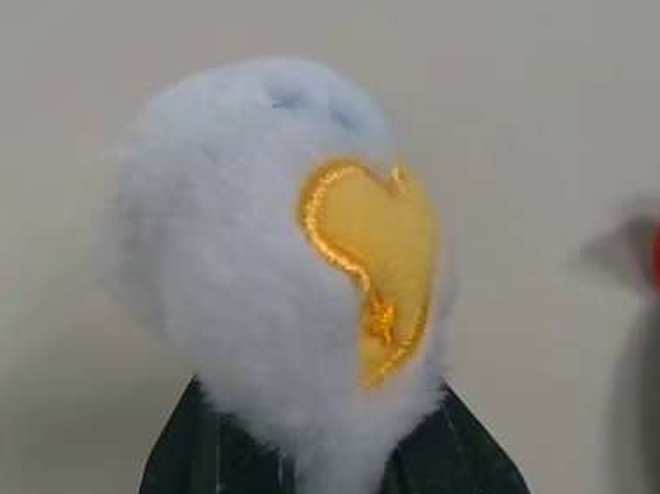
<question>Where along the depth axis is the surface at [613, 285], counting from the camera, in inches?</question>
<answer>7.1</answer>
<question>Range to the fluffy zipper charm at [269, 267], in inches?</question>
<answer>2.5</answer>
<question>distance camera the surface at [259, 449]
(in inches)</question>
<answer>2.5</answer>
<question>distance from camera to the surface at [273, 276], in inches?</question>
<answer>2.5</answer>
